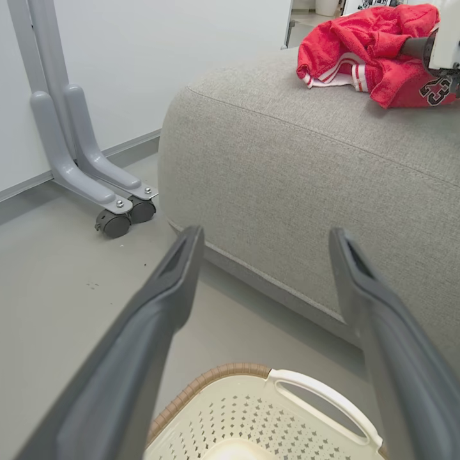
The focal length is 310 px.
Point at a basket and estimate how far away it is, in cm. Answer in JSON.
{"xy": [235, 419], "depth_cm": 35.0}
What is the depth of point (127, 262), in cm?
57.9
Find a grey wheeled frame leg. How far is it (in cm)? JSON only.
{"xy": [70, 177], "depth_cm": 62.4}
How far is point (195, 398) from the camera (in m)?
0.29
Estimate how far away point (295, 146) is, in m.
0.35
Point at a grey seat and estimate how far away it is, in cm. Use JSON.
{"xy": [451, 183], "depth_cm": 30.1}
